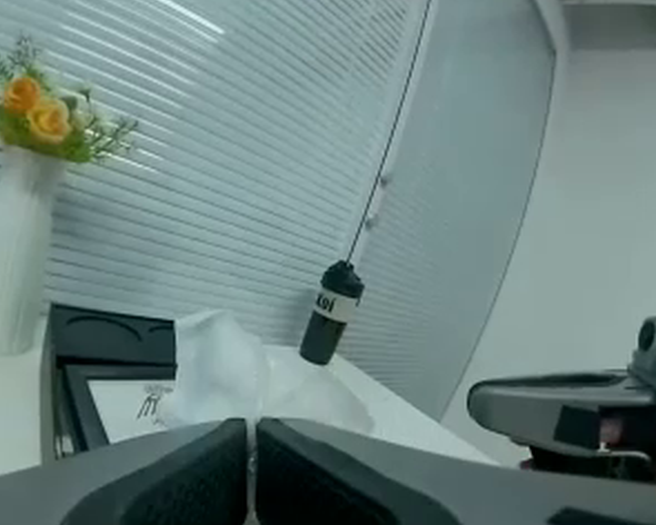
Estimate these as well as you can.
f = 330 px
Q: What's the distance from my viewpoint to point (392, 439)? [cm] No need to be exact.
A: About 48 centimetres.
Q: Point (410, 96) vs point (283, 1): how much deeper into the scene is the first? [cm] No need to be exact.
A: Just about 25 centimetres.
Q: Camera distance of point (250, 123)? [cm] No need to be exact.
A: About 54 centimetres.
Q: Tell me the distance between the camera and point (501, 368). [cm] No need to be exact.
A: About 144 centimetres.
Q: depth of point (230, 365)
[cm] No need to be exact.
A: Approximately 12 centimetres.
Q: the depth at point (525, 221)? [cm] No need to be exact.
A: Approximately 155 centimetres.
